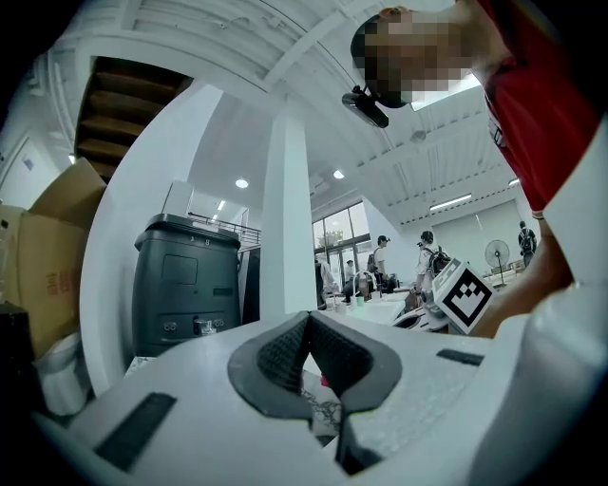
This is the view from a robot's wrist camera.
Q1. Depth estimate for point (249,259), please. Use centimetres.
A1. Roughly 108 cm

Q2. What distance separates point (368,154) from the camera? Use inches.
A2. Roughly 80 in

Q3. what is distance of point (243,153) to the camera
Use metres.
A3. Roughly 2.68 m

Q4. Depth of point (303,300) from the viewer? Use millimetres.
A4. Roughly 657 mm

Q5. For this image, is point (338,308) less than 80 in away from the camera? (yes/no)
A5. Yes

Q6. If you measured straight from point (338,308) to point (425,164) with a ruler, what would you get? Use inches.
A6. Roughly 118 in

